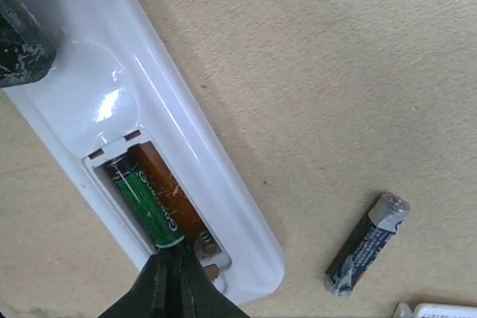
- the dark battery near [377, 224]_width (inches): 0.4
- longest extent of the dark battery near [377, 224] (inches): 1.7
